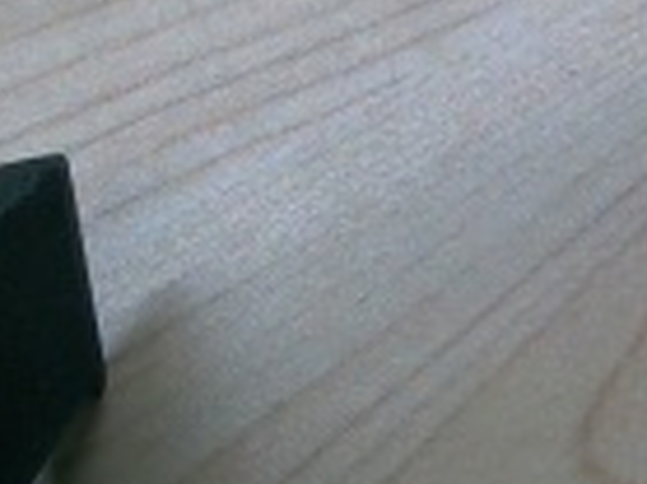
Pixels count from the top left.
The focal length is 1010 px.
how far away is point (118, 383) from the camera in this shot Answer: The camera is 10.2 centimeters from point (118, 383).
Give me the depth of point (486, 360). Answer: Somewhere near 9.7 centimeters.
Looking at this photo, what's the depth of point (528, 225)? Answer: It's roughly 10.1 centimeters from the lens.
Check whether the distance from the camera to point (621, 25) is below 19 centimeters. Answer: yes
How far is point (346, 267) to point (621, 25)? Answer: Close to 4.0 centimeters.
